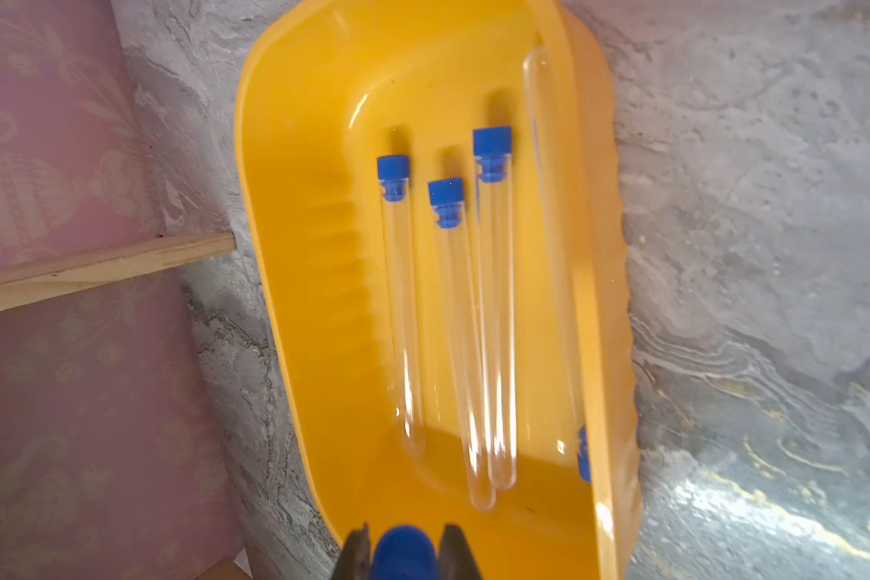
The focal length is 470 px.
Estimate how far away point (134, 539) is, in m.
0.514
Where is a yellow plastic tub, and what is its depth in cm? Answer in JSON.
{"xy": [386, 66], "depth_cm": 21.6}
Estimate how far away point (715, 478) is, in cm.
17.6
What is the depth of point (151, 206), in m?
0.507
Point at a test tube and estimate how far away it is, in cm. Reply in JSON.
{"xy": [446, 190], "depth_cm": 20.7}
